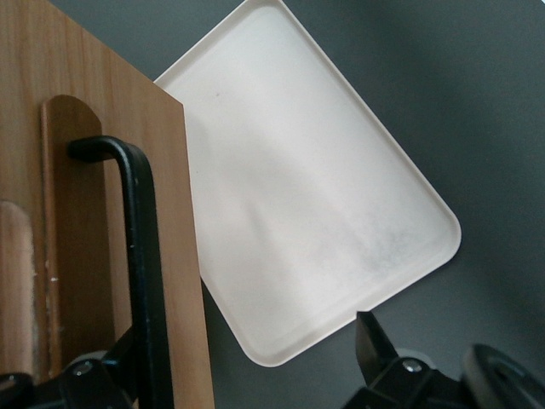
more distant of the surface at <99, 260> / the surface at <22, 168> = surface at <99, 260>
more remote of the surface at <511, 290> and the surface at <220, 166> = surface at <220, 166>
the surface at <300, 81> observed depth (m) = 0.389
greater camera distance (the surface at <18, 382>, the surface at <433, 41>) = surface at <433, 41>
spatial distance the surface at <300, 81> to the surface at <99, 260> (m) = 0.315
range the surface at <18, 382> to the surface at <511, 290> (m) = 0.376
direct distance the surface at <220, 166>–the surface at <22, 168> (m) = 0.284
